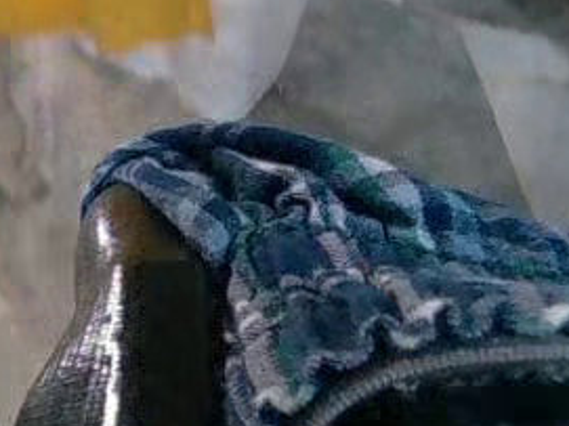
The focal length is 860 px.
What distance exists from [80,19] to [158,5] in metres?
0.10

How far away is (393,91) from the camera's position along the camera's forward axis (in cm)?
103.3

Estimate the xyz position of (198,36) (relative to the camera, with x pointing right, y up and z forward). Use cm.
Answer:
(-9.1, 18.5, 88.6)

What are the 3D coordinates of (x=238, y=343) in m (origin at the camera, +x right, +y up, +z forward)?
(-0.004, -0.010, 0.064)

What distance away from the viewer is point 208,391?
6.1cm

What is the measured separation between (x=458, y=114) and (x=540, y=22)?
0.626 ft

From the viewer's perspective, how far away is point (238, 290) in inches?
2.73

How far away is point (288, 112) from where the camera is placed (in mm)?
1012

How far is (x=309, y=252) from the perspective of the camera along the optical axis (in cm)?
7.3

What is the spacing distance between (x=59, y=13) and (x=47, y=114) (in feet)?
0.47

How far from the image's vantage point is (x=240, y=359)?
0.207 ft

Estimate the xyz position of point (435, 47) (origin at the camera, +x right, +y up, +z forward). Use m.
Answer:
(0.181, 0.203, 1.074)

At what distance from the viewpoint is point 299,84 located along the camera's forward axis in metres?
1.03

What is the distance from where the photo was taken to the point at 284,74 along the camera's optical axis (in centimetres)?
104.4

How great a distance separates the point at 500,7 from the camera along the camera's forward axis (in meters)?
1.12
